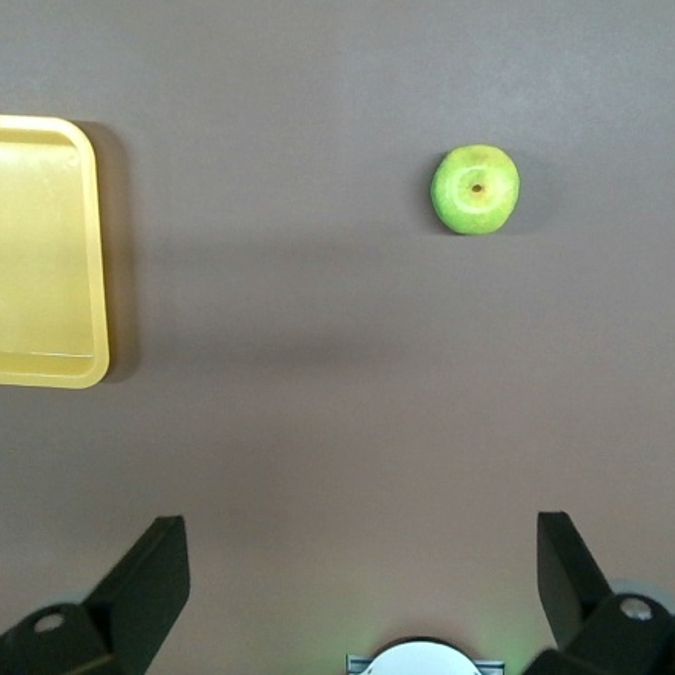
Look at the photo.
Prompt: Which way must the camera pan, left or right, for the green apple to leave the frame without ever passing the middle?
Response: left

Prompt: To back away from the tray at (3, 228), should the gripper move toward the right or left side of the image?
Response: right

